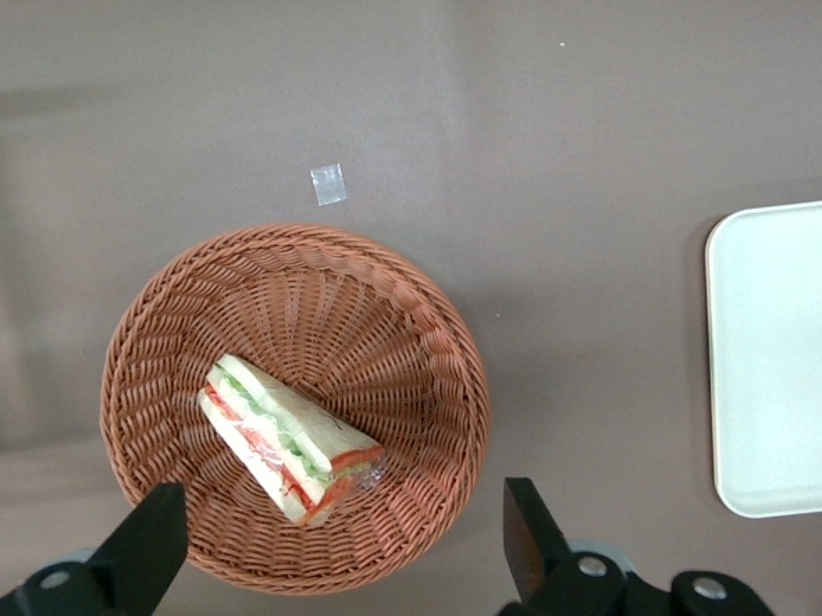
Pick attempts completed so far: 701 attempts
Q: the sandwich seen at (x=288, y=438) less than 14 centimetres from the end effector fingertips
Return a boolean.
A: false
Q: The basket seen at (x=168, y=367) is on the left or the right of the end effector?
A: left
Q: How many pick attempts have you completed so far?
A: 701 attempts
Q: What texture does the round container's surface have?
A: A woven wicker texture
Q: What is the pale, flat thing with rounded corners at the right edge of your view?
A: A white tray
Q: I need the approach-axis distance from the fingertips to the basket seen at (x=168, y=367). No need to be exact. Don't use digits.
A: twenty-eight centimetres
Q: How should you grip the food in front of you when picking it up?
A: Grip it gently across its sides so that it isn't squashed.
